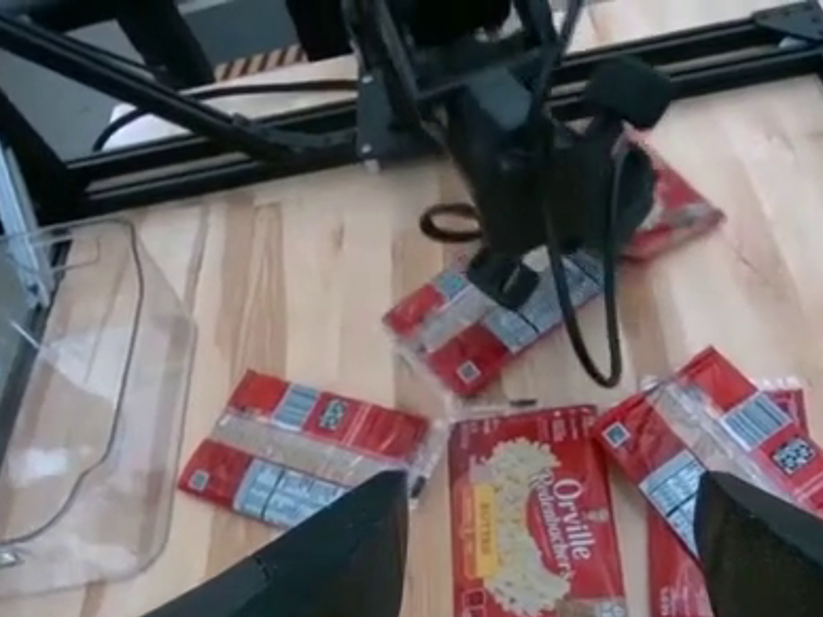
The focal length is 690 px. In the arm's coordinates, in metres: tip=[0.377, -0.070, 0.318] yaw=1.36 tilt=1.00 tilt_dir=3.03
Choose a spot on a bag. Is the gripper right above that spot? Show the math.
Bag: pixel (478, 331)
Where the gripper would land: below the picture
Offset right in the picture: about -0.069 m
Offset up in the picture: about 0.292 m
Picture right, in the arm's axes = (cos(yaw), sin(yaw)) = (cos(1.36), sin(1.36)) = (0.209, 0.978)
Picture up, in the arm's axes = (-sin(yaw), cos(yaw)) = (-0.978, 0.209)
Move = offset right * picture right + offset up * picture up = -0.069 * (0.209, 0.978) + 0.292 * (-0.978, 0.209) = (-0.300, -0.006) m
Goal = tip + move = (0.377, -0.070) + (-0.300, -0.006) = (0.077, -0.076) m
Distance to move = sqrt((-0.300)^2 + (-0.006)^2) = 0.300 m
Lined up (within 0.02 m)? 0.300 >= 0.02, so no
